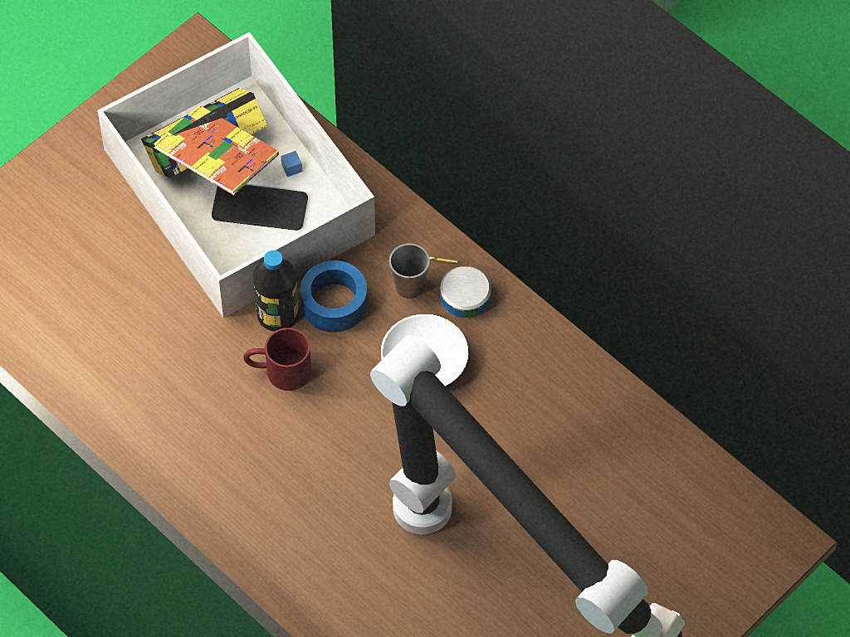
camera-to-point at (212, 186) distance: 4.84 m
3D dist the block at (291, 163) to the cup at (409, 269): 0.29 m
depth at the cup at (409, 269): 4.74 m
distance from camera to the point at (842, 253): 4.60 m
distance from the can at (466, 292) to the point at (253, 184): 0.43 m
the block at (291, 163) observed depth: 4.83 m
the point at (791, 556) depth value: 4.50 m
